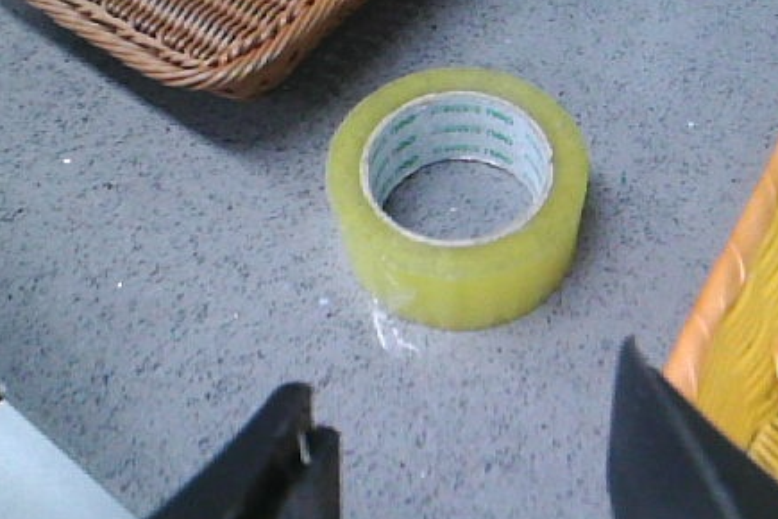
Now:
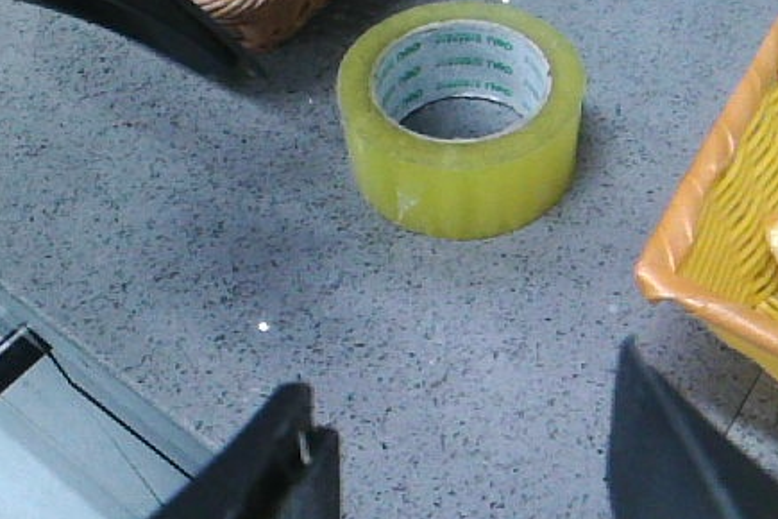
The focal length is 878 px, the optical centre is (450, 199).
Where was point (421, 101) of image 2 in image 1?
[416, 165]
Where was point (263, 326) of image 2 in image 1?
hidden
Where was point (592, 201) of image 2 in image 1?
[594, 288]
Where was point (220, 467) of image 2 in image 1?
on the gripper
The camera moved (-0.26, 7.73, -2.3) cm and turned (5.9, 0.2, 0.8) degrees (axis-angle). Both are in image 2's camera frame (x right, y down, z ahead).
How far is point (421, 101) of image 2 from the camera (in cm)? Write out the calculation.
Same point in image 1: (416, 165)
Lens distortion: small
Corrected for the turn = (416, 165) rotated by (-5.9, -0.2, -0.8) degrees = (413, 256)
Disparity in y = 256 - 101 = 155 px
Pixels from centre = 256 - 199 = 57 px
Depth = (focal length * move down - pixels from centre * move ahead) / disparity = (878 * 7.73 - 57 * (-2.3)) / 155 = (6786.94 - (-131.1)) / 155 = 6918.04 / 155 = 44.6 cm
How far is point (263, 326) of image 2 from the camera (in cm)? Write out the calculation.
Same point in image 1: hidden, so can't triangulate
Depth by eye: about 36.9 cm
